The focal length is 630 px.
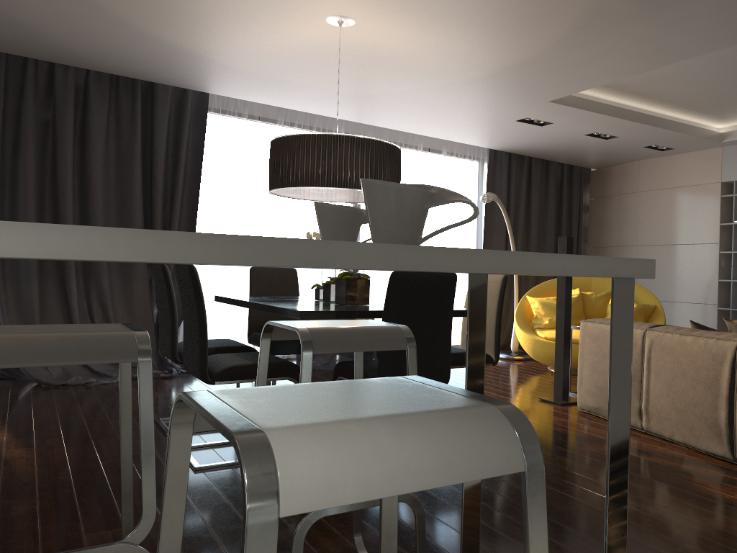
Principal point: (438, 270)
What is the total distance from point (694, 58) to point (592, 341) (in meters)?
2.40

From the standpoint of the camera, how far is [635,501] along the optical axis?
8.96 feet

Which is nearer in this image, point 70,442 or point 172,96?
point 70,442

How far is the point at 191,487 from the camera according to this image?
108 inches

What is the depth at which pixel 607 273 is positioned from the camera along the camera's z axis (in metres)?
1.24

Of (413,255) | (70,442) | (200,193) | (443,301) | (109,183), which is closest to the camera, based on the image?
(413,255)

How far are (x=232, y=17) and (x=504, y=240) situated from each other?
477cm

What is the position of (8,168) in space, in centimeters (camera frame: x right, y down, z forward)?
(-338, -80, 498)

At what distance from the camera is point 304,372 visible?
5.38 ft

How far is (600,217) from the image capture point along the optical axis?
8886 mm

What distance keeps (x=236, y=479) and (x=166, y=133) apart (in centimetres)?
385

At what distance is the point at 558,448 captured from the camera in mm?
3545

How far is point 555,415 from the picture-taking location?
14.4 ft

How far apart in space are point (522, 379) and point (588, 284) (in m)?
1.74

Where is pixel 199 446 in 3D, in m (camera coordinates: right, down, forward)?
(-1.26, 0.93, 3.33)

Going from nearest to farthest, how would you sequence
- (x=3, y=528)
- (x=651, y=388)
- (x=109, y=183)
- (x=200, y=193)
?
(x=3, y=528), (x=651, y=388), (x=109, y=183), (x=200, y=193)

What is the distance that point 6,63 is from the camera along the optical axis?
4.96 metres

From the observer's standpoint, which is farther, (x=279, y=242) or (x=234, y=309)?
(x=234, y=309)

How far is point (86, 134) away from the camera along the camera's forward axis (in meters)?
5.27

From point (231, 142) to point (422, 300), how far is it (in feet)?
13.3

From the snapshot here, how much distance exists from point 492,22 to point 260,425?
3.68 metres

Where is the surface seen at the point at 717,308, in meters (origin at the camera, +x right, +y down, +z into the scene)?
(3.18, 0.44, 7.22)

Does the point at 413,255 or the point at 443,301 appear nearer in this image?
the point at 413,255
